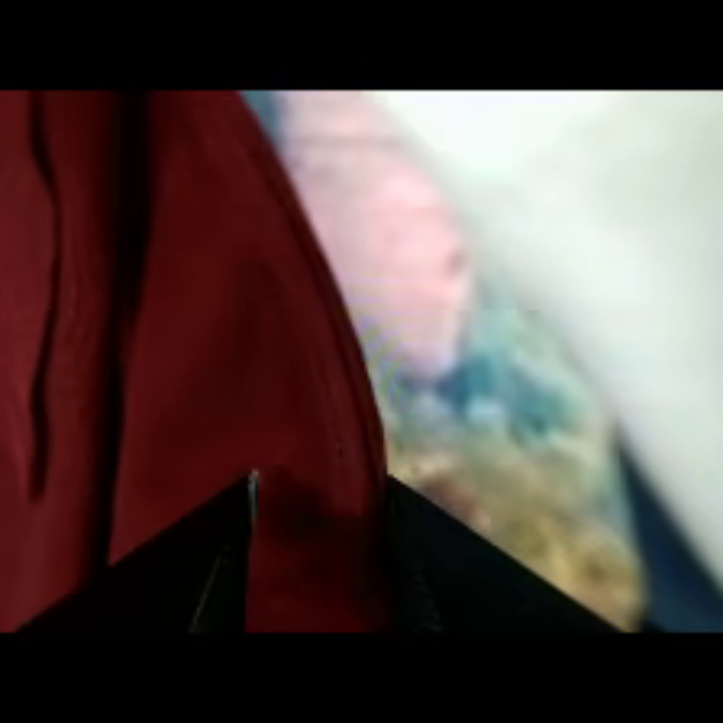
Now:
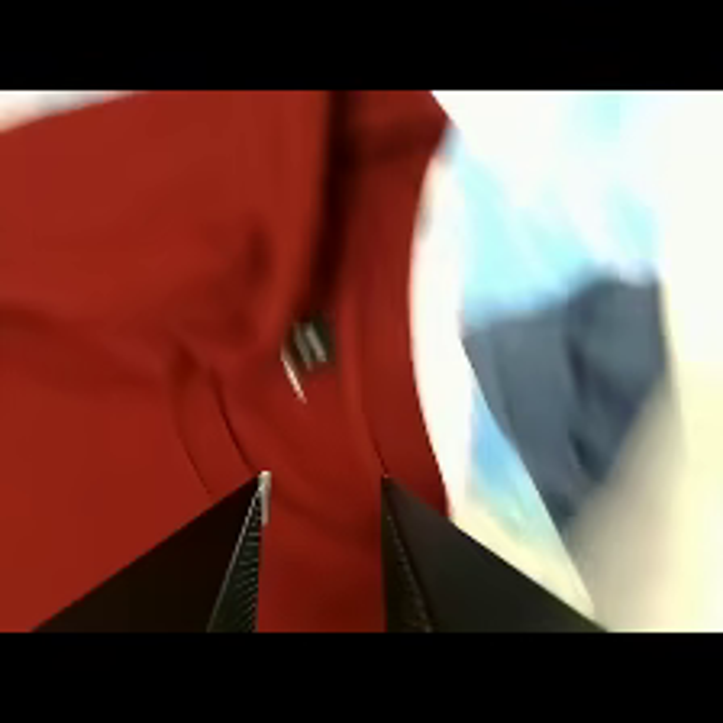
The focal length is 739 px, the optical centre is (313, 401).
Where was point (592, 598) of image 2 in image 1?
[610, 423]
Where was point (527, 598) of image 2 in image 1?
on the gripper
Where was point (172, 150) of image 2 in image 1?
out of view
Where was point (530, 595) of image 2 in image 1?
on the gripper
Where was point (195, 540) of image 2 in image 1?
on the gripper
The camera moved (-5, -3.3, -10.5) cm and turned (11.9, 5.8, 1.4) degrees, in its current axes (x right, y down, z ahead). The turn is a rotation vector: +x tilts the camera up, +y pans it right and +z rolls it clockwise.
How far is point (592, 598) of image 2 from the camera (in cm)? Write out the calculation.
Same point in image 1: (610, 423)
Lens distortion: small
Corrected for the turn = (610, 423) rotated by (-11.9, -5.8, -1.4) degrees = (535, 570)
Parallax in x = 535 - 592 = -57 px
Pixels from centre = 535 - 313 = 222 px
Depth = (focal length * move right - pixels from centre * move ahead) / parallax = (739 * (-5) - 222 * (-10.5)) / (-57) = (-3695 - (-2331)) / (-57) = -1364 / (-57) = 23.9 cm
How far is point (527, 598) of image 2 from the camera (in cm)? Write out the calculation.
Same point in image 1: it moves with the camera, so can't triangulate
Depth by eye ≈ 13.1 cm
